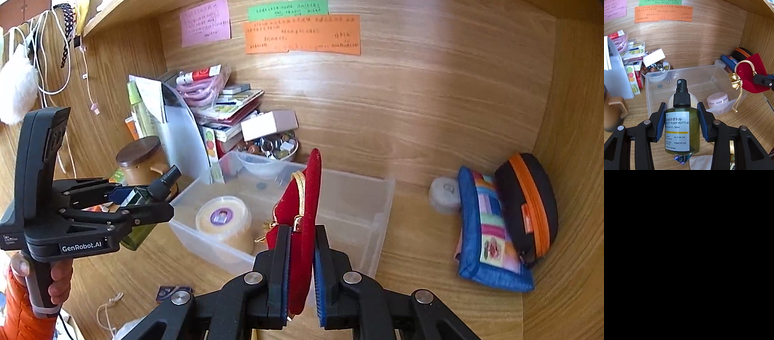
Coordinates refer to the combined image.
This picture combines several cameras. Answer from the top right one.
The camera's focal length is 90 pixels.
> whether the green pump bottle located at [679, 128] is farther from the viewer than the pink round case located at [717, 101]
Nope.
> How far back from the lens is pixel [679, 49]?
34.4 centimeters.
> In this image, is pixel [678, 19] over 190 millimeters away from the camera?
Yep.
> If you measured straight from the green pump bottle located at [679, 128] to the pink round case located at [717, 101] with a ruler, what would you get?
16.6 centimeters.
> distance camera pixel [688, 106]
10.5 centimeters.
